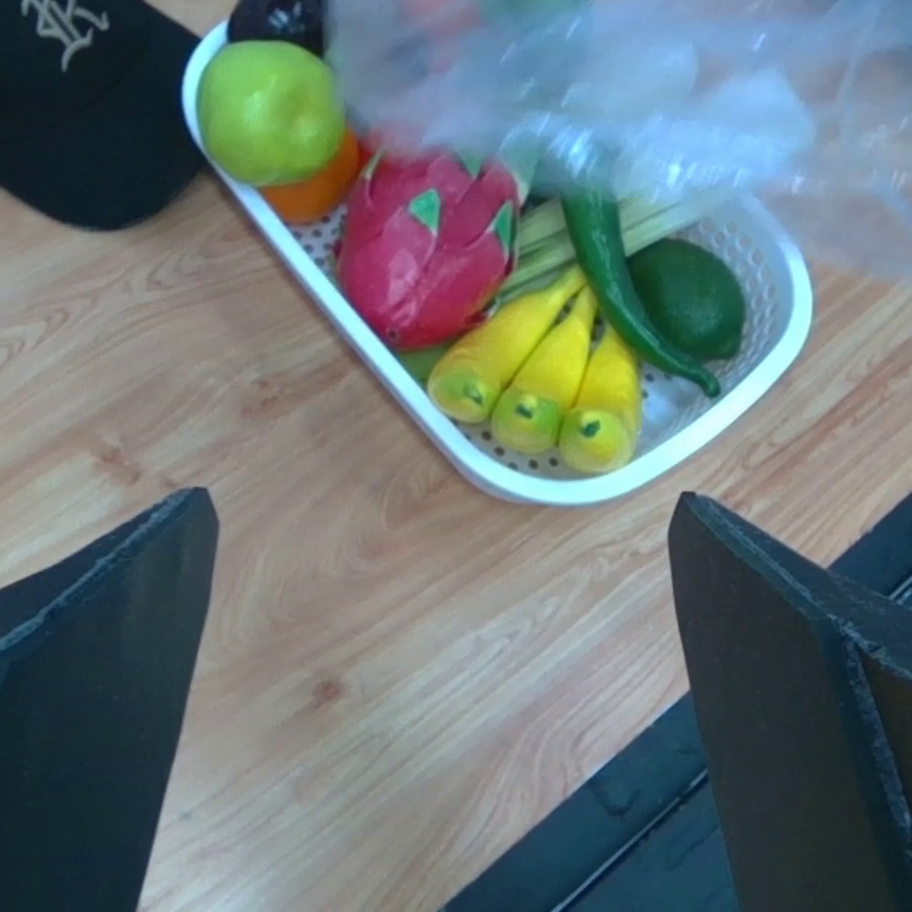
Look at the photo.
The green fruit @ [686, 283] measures 5.3 cm across.
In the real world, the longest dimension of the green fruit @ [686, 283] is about 7.9 cm.
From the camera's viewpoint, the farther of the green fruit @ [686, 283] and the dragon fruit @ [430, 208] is the green fruit.
